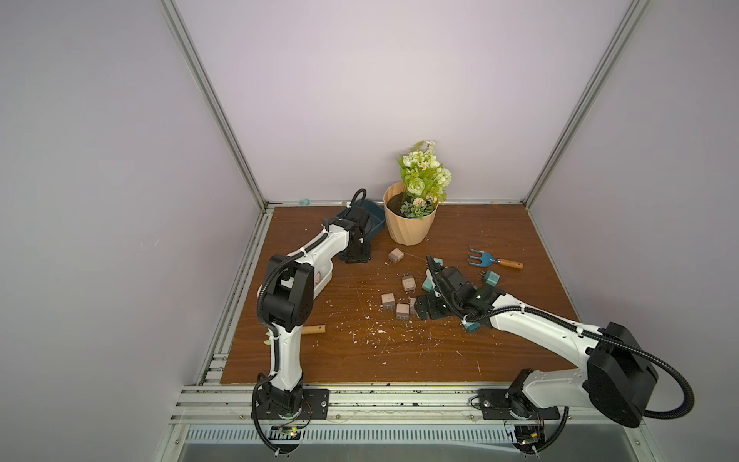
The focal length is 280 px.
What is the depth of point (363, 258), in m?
0.88
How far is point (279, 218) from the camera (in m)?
1.20
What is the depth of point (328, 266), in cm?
96.0
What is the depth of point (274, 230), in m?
1.16
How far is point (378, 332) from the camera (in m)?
0.88
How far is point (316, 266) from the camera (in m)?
0.58
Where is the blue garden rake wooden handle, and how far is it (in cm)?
(487, 259), 104.7 cm
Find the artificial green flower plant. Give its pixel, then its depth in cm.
(426, 180), 91.9 cm
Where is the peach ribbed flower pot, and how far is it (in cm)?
(406, 230), 99.1 cm
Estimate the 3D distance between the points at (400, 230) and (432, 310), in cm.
33.7
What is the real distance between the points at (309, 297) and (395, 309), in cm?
41.5
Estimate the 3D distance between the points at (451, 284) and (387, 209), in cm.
40.1
